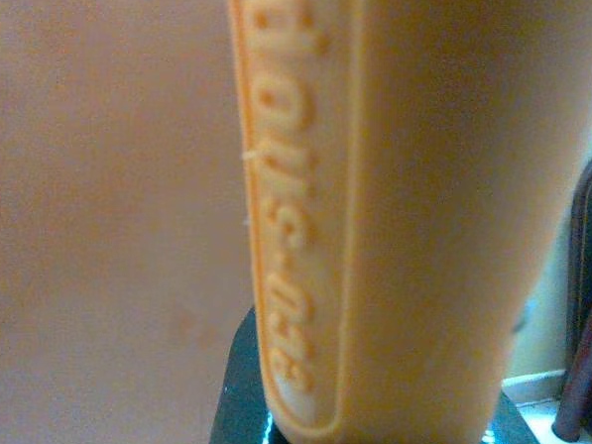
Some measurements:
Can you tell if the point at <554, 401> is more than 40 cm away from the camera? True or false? true
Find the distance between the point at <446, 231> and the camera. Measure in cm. 5.3 cm
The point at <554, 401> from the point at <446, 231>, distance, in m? 1.073 m
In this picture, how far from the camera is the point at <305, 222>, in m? 0.058 m
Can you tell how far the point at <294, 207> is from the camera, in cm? 5.9 cm
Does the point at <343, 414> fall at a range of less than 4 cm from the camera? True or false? false
